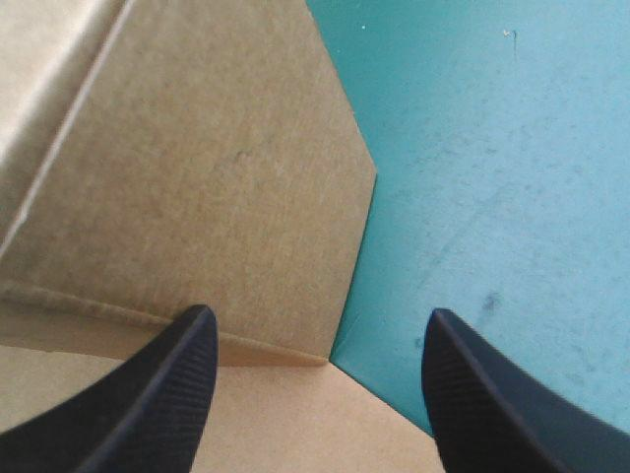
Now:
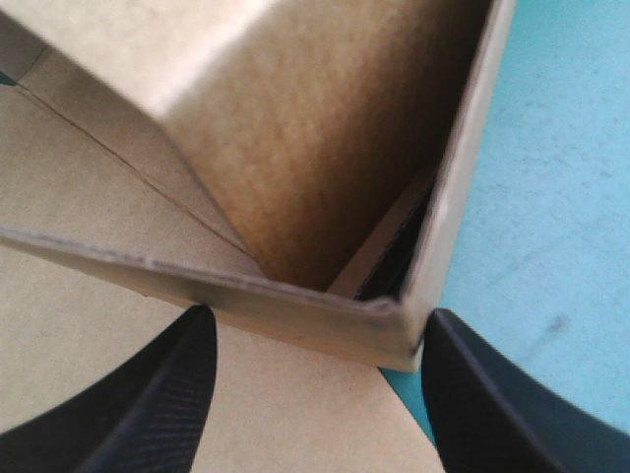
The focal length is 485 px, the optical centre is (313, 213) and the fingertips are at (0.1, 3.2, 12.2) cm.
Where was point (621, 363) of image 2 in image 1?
[557, 319]
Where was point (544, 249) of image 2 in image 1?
[458, 236]
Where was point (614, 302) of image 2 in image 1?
[534, 264]
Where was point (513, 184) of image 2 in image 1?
[413, 187]
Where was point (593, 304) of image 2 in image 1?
[516, 273]
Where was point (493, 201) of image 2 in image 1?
[401, 207]
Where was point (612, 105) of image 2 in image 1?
[477, 88]
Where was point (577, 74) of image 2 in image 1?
[439, 70]
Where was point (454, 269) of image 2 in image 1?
[384, 282]
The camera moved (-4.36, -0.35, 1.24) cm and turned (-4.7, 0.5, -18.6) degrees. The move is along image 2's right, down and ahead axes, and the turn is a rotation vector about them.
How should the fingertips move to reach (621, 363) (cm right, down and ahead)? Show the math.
Match in image 1: (557, 319)
Lens distortion: small
With the camera's turn undone = (557, 319) rotated by (4.7, -0.5, 18.6) degrees = (508, 348)
Disparity in x = 508 - 621 = -113 px
Pixels from centre = 508 - 313 = 195 px
Depth = (focal length * move right - pixels from centre * move ahead) / disparity = (485 * (-4.36) - 195 * 1.24) / (-113) = (-2114.6 - 241.8) / (-113) = -2356.4 / (-113) = 20.9 cm
Right of the camera ≈ 13.1 cm
Down from the camera ≈ 6.3 cm
Offset = (right, down, depth) - fingertips = (13.1, 6.3, 20.9) - (0.1, 3.2, 12.2) = (13.0, 3.1, 8.7) cm
Between the fingers? no
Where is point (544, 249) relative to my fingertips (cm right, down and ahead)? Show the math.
Match in image 1: (458, 236)
Lens distortion: small
With the camera's turn undone = (458, 236) rotated by (4.7, -0.5, 18.6) degrees = (444, 241)
Disparity in x = 444 - 544 = -100 px
Pixels from centre = 444 - 313 = 131 px
Depth = (focal length * move right - pixels from centre * move ahead) / disparity = (485 * (-4.36) - 131 * 1.24) / (-100) = (-2114.6 - 162.44) / (-100) = -2277.04 / (-100) = 22.8 cm
Right of the camera = (x - centre x) * depth / focal length = (544 - 313) * 22.8 / 485 = 10.9 cm
Down from the camera = (y - centre y) * depth / focal length = (249 - 213) * 22.8 / 485 = 1.7 cm
Offset = (right, down, depth) - fingertips = (10.9, 1.7, 22.8) - (0.1, 3.2, 12.2) = (10.8, -1.5, 10.6) cm
Between the fingers? no
